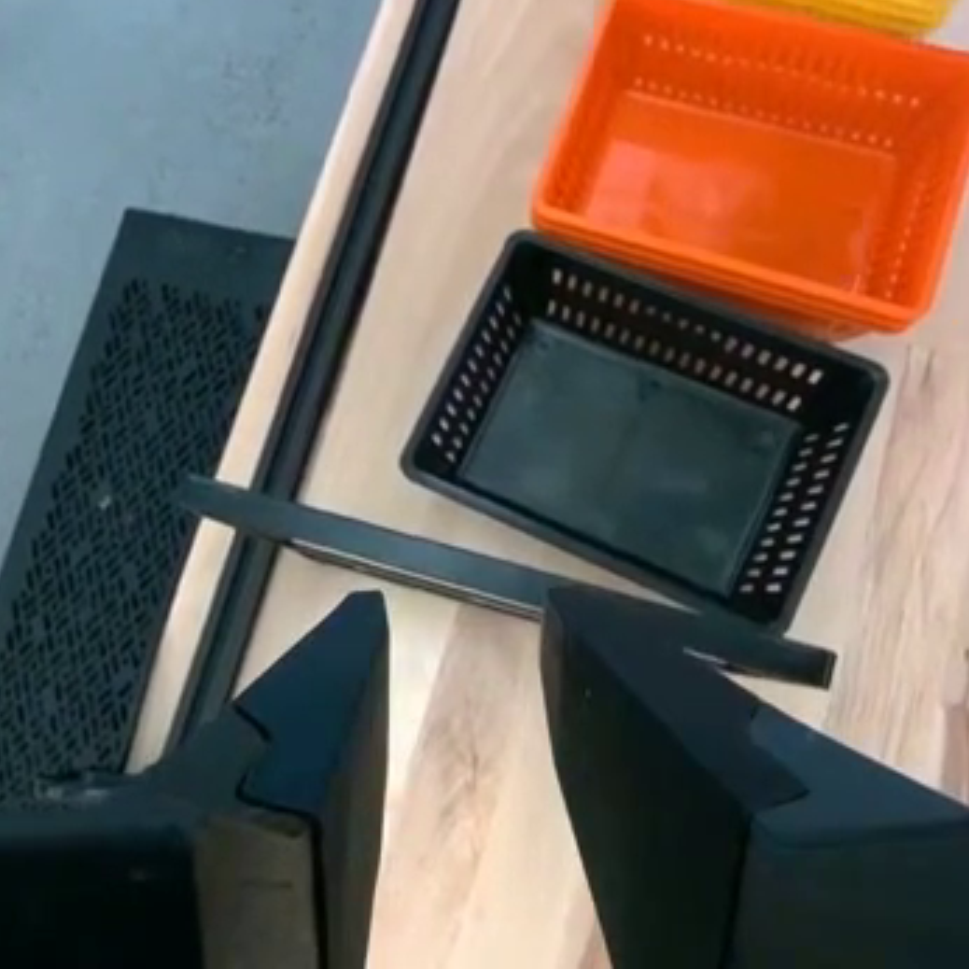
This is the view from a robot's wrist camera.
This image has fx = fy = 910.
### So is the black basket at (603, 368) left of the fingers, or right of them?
From what I can see, right.

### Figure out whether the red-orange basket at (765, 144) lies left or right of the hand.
Looks like right.

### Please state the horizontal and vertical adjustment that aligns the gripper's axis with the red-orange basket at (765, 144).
The gripper should go 16.8 centimeters right and 5.6 centimeters up.

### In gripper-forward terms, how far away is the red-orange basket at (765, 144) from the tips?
34.8 centimeters from the fingertips.

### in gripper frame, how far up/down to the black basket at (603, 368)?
For the arm to point straight at the black basket at (603, 368), its up/down shift in the tool frame is 4.0 centimeters down.

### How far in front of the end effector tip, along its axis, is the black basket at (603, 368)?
Still 30.9 centimeters.

